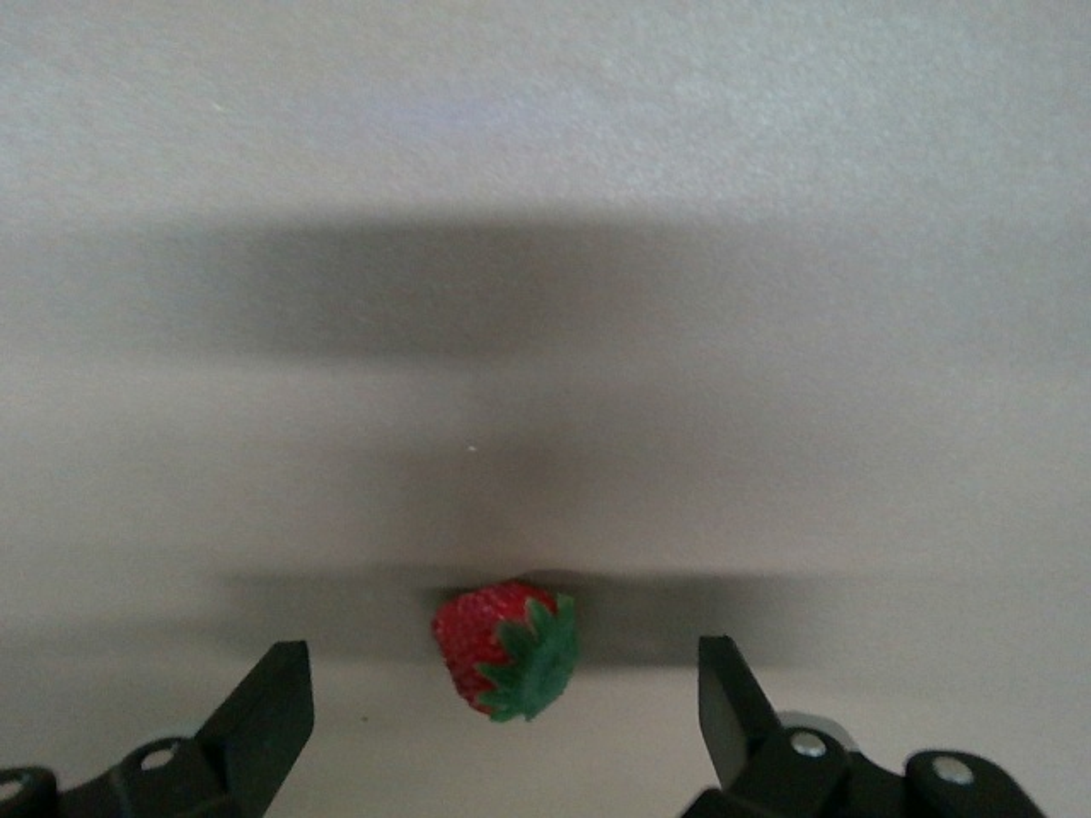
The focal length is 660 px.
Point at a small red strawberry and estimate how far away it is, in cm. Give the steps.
Position in the image: (505, 638)
Edges: (505, 583), (505, 720)
Size in the image = 720 - 583 = 137 px
Actual size ≈ 3.0 cm
Distance from the camera = focal length × actual size / size in the image = 660 × 3.0 / 137 = 14.5 cm
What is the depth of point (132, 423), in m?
0.16
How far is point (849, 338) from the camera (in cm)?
14.2
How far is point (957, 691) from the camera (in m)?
0.17
